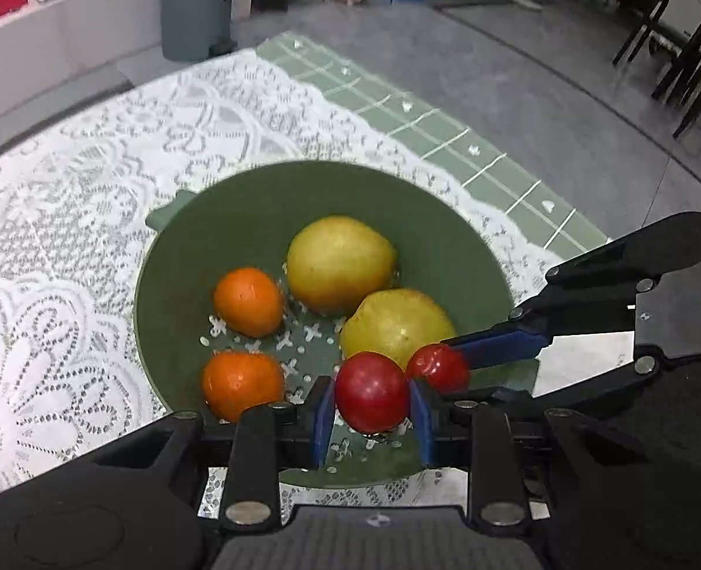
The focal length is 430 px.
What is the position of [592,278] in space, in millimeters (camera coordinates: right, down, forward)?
(104, -3, 166)

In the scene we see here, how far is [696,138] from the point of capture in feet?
5.898

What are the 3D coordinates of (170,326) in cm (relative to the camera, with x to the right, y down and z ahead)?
(-9.7, 2.2, 21.8)

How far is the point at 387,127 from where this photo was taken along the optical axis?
1.459ft

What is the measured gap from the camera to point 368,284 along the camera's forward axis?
10.27 inches

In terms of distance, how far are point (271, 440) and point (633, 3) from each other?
5.404 meters

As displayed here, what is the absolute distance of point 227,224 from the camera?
25.5 cm

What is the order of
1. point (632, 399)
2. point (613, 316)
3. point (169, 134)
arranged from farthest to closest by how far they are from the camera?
point (169, 134) → point (613, 316) → point (632, 399)

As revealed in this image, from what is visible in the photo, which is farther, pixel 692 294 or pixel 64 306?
pixel 64 306

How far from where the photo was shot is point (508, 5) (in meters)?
2.341

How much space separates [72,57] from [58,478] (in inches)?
61.75

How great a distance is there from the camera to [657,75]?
222.1cm

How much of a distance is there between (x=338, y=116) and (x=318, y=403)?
1.258 feet

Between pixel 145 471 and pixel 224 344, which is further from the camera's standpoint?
pixel 224 344

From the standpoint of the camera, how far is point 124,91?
113.7cm

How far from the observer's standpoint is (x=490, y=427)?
3.66 inches

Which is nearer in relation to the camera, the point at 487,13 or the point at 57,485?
the point at 57,485

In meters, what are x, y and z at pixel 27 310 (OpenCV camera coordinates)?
(-0.244, 0.019, 0.260)

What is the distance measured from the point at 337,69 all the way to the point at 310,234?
0.347m

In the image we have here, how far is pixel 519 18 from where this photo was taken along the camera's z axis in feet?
7.140

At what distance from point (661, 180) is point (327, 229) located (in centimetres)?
170.9

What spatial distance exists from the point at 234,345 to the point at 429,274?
0.136 m

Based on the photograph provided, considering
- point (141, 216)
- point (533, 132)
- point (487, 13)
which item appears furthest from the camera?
point (487, 13)
